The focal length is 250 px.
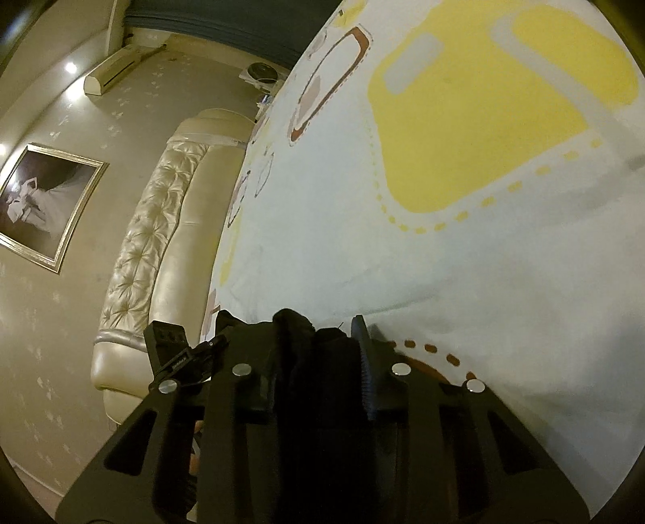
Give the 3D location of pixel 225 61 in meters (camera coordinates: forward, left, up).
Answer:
(1.985, 1.110, 2.286)

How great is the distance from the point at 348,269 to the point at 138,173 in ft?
6.107

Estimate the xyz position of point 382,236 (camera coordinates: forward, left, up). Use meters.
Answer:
(0.138, -0.035, 0.014)

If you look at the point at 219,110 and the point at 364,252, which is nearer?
the point at 364,252

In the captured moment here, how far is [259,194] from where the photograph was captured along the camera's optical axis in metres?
0.526

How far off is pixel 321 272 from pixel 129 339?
3.645 feet

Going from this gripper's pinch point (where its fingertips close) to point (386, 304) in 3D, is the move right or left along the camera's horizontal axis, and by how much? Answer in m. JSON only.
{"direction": "right", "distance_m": 0.032}

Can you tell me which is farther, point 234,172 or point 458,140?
point 234,172

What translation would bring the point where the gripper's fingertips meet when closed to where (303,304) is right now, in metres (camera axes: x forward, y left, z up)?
(0.076, 0.016, -0.001)

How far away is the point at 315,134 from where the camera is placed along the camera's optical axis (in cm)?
29.7

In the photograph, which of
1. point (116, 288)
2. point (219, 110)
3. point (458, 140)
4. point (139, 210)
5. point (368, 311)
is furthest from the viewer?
point (219, 110)

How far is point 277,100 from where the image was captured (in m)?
0.930

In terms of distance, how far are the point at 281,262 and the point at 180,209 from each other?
1.136 meters

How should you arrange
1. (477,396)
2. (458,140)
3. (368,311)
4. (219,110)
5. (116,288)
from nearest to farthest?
(477,396) < (458,140) < (368,311) < (116,288) < (219,110)

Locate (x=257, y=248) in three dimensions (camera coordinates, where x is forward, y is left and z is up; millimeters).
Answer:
(409, 109, 19)

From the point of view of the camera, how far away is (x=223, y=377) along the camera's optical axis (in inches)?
2.81

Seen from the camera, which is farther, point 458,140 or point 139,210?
point 139,210

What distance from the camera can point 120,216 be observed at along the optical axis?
3.907ft

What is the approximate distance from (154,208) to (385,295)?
140.4cm

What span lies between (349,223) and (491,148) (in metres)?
0.110

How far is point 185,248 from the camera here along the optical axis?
1064mm

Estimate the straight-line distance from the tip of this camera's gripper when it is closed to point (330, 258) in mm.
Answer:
67

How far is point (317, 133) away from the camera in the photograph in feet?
0.940

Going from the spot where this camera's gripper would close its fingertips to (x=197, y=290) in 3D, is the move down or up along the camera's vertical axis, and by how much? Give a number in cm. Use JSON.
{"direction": "down", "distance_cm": 10.1}

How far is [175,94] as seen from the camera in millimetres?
1628

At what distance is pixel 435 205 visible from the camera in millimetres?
107

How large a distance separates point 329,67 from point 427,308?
1.471ft
